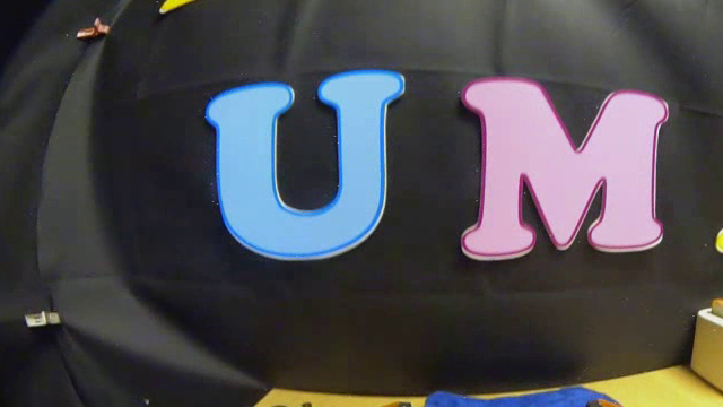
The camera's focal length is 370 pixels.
How much more remote from the camera is pixel (263, 329) than pixel (602, 210)? 149 mm
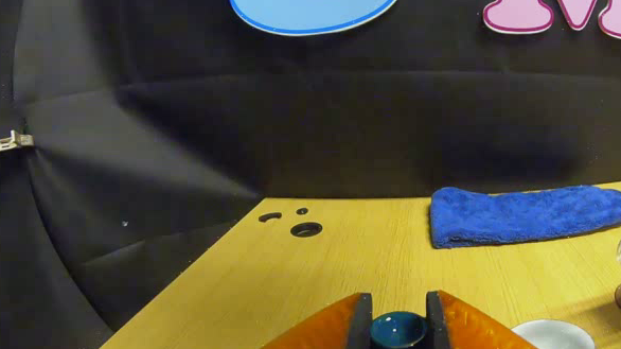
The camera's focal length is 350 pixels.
How much more remote from the camera is pixel (608, 112) than the teacup lid located at (397, 333)? 308 mm
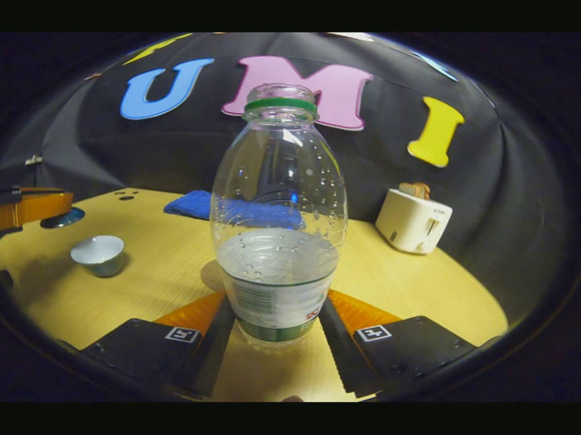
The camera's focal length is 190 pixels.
How much more remote from the camera is pixel (364, 208) than pixel (409, 310)? 385 mm
